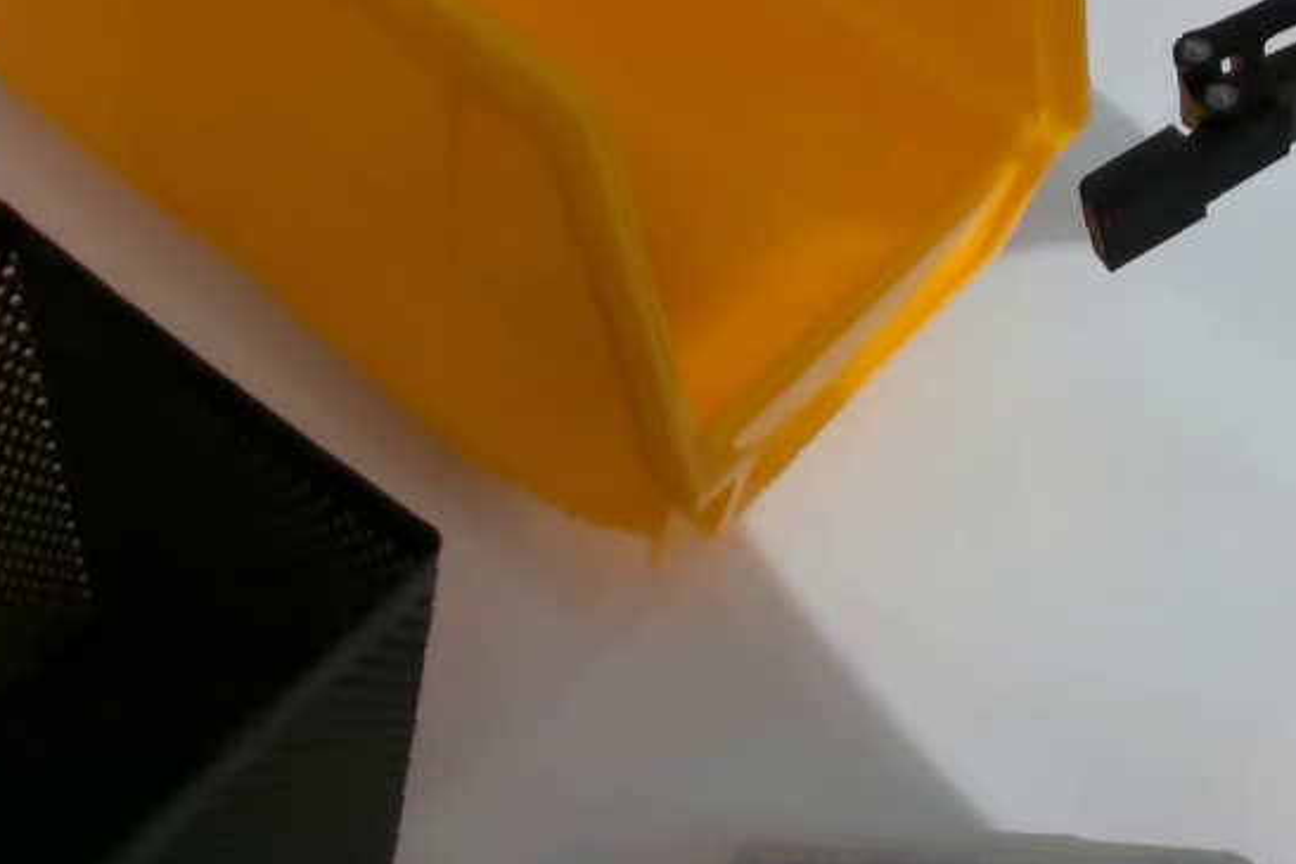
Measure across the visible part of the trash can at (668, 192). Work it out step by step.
True size ~ 19.0 cm
Endpoints: (140, 192), (1034, 192)
Size in the image = 1034 - 140 = 894 px
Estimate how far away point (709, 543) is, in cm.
29.7
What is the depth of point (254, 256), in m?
0.299
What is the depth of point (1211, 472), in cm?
33.6
